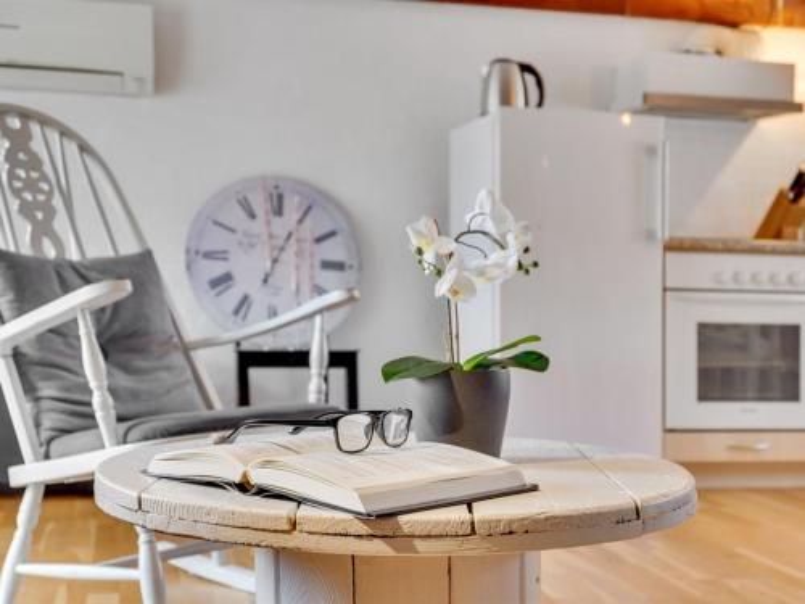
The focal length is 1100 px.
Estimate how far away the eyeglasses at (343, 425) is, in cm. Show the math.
Opposite edges: (217, 437), (409, 432)
True span ~ 22.9 cm
Span in pixels = sqrt((409 - 217)**2 + (437 - 432)**2) = 192 px
Distance = focal length * true span / span in pixels = 1100 * 22.9 / 192 = 131.2 cm
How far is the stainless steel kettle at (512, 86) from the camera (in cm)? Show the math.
Opposite edges: (480, 88), (545, 88)
True span ~ 22.9 cm
Span in pixels = 545 - 480 = 65 px
Distance = focal length * true span / span in pixels = 1100 * 22.9 / 65 = 387.5 cm
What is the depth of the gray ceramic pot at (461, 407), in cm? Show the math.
Opposite edges: (412, 409), (508, 409)
True span ~ 12.4 cm
Span in pixels = 508 - 412 = 96 px
Distance = focal length * true span / span in pixels = 1100 * 12.4 / 96 = 142.1 cm
